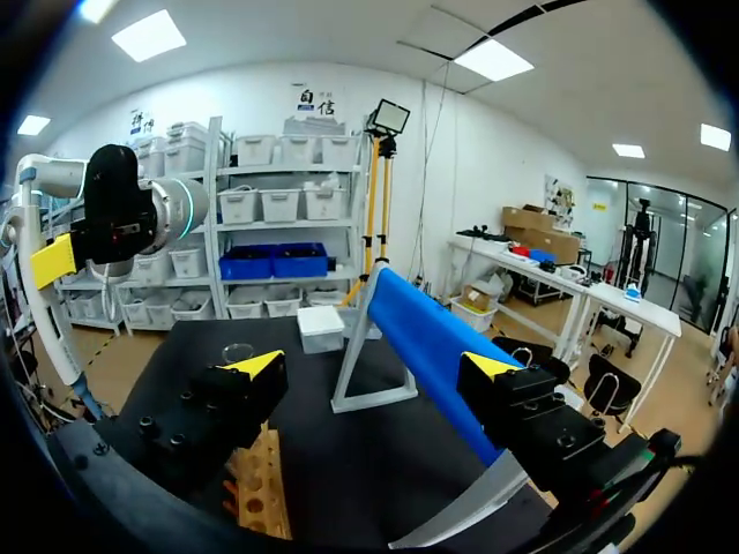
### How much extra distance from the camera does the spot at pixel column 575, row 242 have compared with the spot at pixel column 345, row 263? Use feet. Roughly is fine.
1 foot

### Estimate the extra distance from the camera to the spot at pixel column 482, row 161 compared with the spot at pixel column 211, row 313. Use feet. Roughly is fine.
3 feet

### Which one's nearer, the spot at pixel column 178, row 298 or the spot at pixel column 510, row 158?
The spot at pixel column 178, row 298

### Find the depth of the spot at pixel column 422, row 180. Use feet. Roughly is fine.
8 feet

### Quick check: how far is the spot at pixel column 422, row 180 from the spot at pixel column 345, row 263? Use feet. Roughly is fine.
4 feet

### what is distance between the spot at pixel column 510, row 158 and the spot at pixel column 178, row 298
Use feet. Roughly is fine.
14 feet

